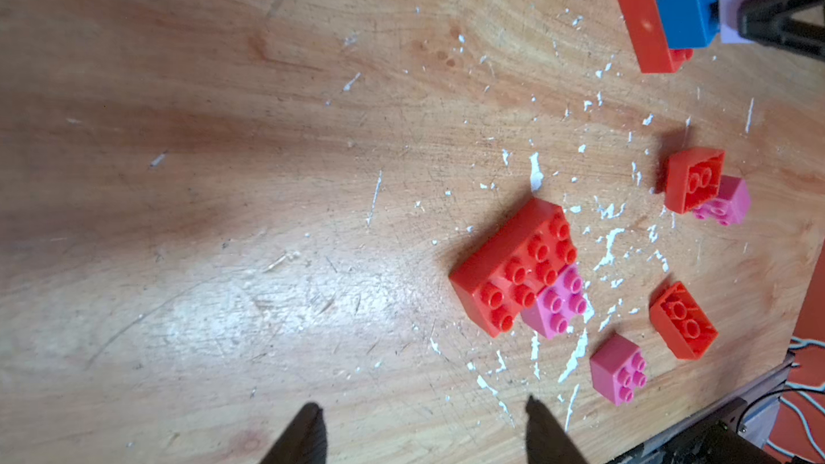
nearest to the jaws — the lilac brick @ [558, 303] or the pink brick @ [619, 365]? -> lilac brick
